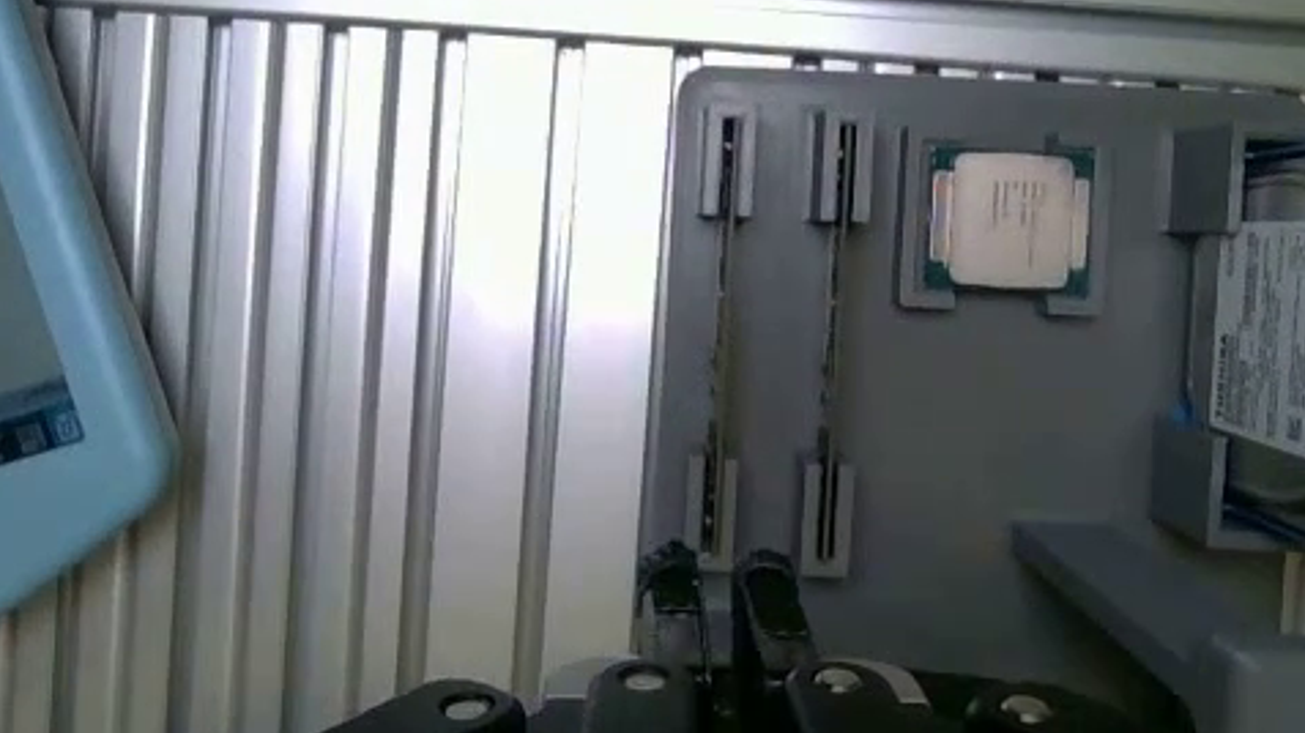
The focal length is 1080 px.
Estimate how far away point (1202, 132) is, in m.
0.33
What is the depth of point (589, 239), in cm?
35.9
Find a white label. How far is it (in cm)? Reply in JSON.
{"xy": [1298, 283], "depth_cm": 28.2}
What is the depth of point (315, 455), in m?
0.36
